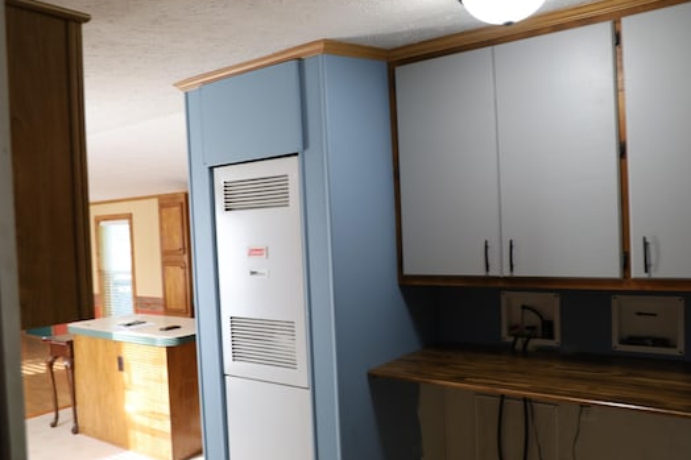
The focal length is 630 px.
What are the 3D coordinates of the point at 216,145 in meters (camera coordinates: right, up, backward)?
(-0.55, 0.36, -2.73)

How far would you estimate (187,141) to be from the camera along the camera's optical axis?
2.90 meters

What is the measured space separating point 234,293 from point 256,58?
985mm

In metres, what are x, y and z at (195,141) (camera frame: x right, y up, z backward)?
(-0.68, 0.40, -2.86)

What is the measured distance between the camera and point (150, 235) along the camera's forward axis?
713 cm

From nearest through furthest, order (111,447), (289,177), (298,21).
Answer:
(298,21)
(289,177)
(111,447)

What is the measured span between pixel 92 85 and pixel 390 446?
2027mm

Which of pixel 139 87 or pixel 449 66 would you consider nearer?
pixel 449 66

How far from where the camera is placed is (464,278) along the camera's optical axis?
245 cm

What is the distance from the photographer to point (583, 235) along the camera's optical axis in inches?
85.2

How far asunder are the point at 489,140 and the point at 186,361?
2883 millimetres

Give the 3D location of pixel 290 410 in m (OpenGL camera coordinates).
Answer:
(-0.22, -0.73, -2.55)

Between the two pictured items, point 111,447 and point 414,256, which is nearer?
point 414,256

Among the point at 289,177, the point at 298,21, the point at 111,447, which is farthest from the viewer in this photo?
the point at 111,447

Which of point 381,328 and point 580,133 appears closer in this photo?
point 580,133

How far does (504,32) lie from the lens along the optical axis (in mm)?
2293

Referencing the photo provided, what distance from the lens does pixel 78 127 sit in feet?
4.67

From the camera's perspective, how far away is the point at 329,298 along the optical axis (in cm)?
239

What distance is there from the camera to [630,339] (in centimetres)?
240

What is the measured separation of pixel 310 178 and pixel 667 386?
1414 mm

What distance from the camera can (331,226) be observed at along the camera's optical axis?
2369 millimetres

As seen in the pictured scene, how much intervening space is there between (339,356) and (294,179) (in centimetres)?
71

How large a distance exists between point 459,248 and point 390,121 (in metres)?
0.60
